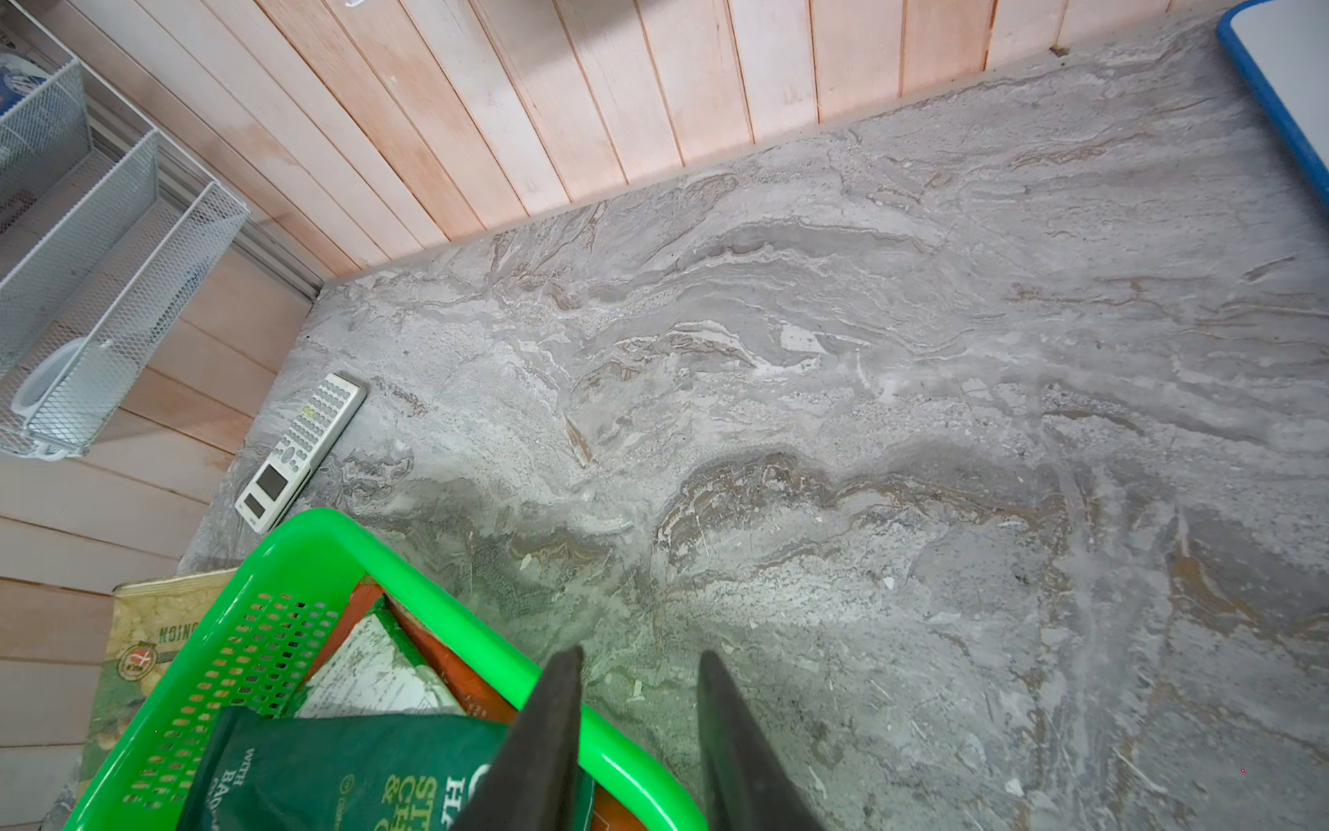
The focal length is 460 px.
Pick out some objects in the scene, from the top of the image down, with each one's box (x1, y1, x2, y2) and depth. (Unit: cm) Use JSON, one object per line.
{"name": "white remote control", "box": [235, 373, 365, 533], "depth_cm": 52.1}
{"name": "green plastic basket", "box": [66, 510, 705, 831], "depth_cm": 32.5}
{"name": "green and white packet", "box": [284, 598, 464, 718], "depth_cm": 29.7}
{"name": "dark green package", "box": [177, 706, 594, 831], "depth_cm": 24.3}

